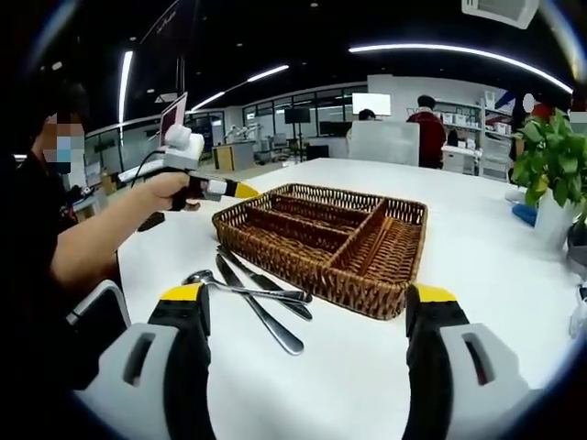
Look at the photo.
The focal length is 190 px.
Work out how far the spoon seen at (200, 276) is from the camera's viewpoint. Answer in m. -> 0.248m
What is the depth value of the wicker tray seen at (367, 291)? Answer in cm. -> 17.8cm
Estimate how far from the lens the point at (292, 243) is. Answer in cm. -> 33.6cm
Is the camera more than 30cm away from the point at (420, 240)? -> no
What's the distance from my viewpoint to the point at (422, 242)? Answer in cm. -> 22.3cm
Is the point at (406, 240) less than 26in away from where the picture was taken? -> yes
